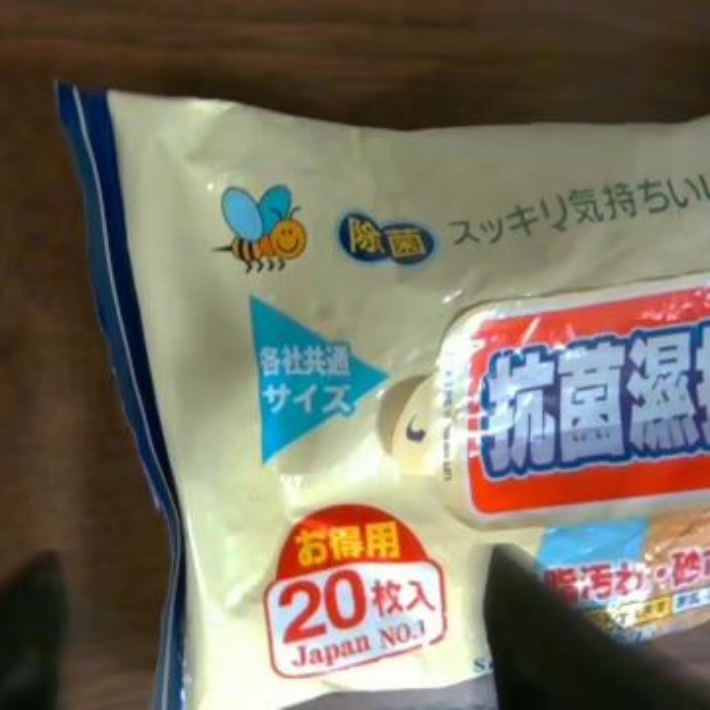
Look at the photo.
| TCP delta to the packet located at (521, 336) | right: 1.9 inches, up: 0.8 inches and forward: 1.8 inches |
